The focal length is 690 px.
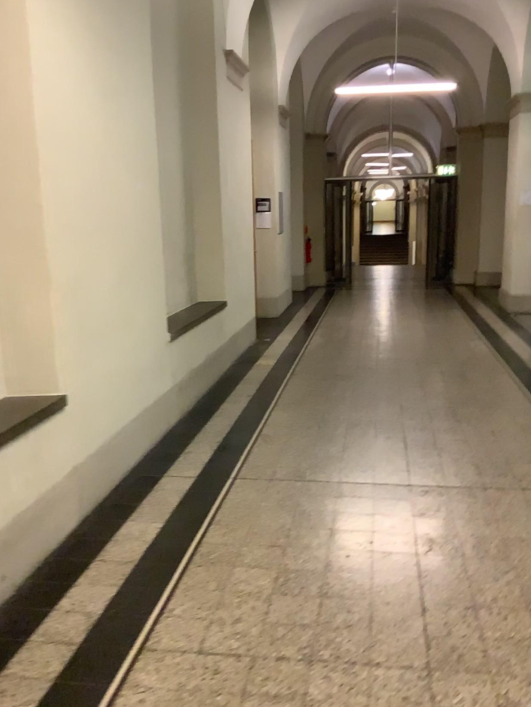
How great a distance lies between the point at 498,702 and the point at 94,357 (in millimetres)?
2501

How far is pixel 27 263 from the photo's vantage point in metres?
3.17

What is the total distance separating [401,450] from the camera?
14.6 feet

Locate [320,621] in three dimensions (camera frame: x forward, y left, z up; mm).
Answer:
(2613, -210, -1020)

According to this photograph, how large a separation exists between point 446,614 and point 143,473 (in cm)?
214

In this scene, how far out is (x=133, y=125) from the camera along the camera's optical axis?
4.30 metres

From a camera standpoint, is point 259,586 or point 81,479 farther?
point 81,479

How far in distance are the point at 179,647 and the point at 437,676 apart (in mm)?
905

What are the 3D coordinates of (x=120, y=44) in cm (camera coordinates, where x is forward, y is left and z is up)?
(403, 85, 181)

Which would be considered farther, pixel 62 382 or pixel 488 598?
pixel 62 382

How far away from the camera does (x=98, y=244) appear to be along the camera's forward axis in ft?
12.2

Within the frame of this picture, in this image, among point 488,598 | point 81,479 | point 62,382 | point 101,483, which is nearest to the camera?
point 488,598

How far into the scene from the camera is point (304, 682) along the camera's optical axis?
7.46 feet

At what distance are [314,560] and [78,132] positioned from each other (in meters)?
2.38

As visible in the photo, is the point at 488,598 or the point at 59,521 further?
the point at 59,521

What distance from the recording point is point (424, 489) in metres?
3.82

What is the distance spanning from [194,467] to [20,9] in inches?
103

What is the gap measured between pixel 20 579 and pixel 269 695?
1.30 meters

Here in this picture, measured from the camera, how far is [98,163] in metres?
3.71

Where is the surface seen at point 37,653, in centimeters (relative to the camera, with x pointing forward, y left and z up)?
(246, 81, -107)

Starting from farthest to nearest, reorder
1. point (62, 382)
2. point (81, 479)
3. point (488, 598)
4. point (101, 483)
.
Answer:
point (101, 483) > point (81, 479) > point (62, 382) > point (488, 598)

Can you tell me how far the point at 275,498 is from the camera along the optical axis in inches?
147

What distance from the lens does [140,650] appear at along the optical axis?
8.09ft
